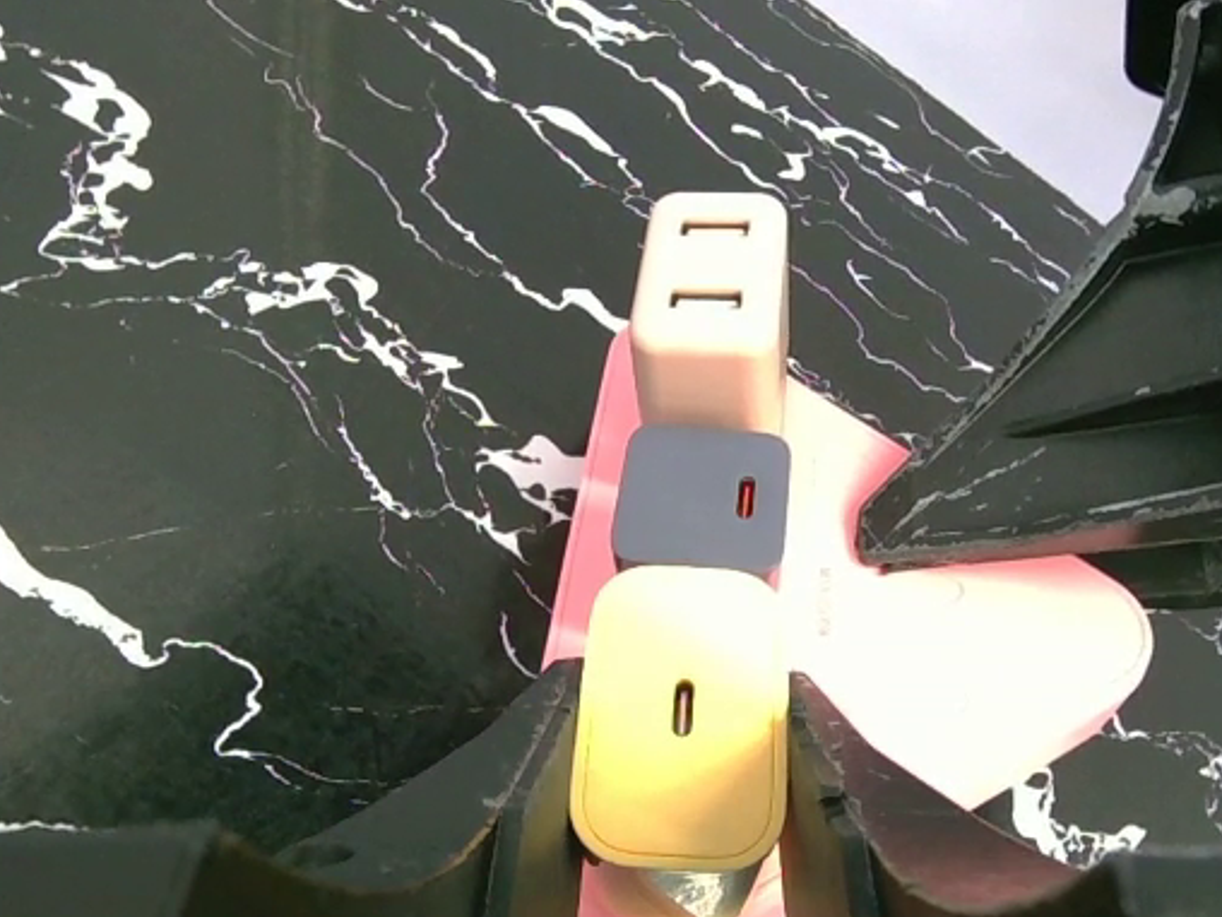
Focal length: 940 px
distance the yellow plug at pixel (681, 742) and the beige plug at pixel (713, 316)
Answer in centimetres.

Around 7.6 centimetres.

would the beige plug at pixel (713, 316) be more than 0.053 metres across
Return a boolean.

false

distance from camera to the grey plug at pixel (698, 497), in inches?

Depth: 6.3 inches.

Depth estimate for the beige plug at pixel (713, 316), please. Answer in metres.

Approximately 0.160 metres.

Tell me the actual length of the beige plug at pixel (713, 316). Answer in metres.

0.045 metres end to end.

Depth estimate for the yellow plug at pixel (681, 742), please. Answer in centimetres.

Its depth is about 12.3 centimetres.

